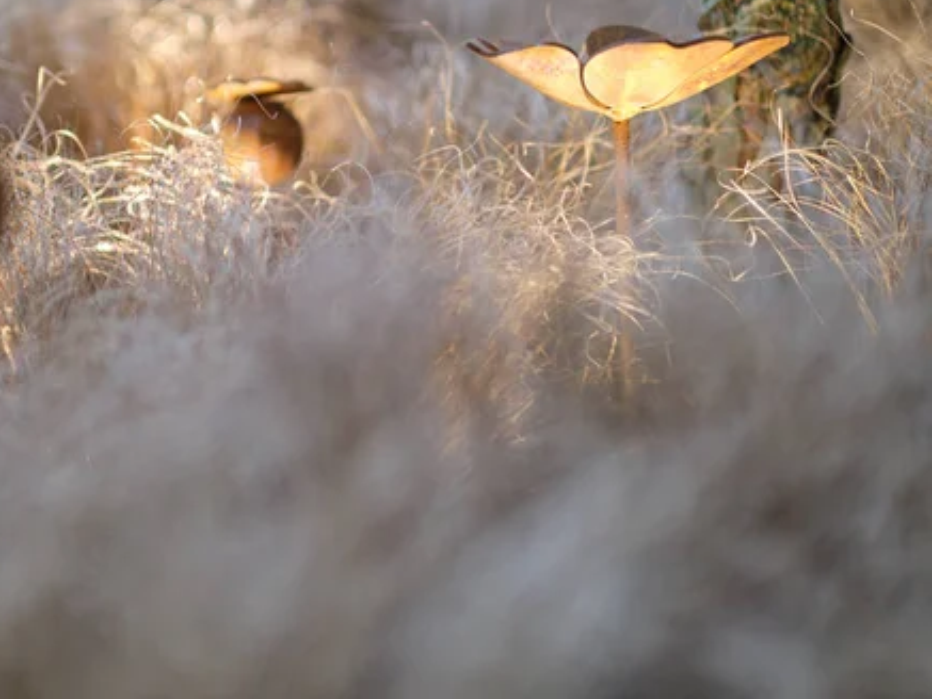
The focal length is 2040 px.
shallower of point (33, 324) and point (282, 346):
Point (282, 346)
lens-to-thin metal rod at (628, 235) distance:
155 cm
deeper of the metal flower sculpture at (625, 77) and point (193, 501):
The metal flower sculpture at (625, 77)
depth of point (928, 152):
166 cm
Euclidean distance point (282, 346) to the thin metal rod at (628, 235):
34 cm
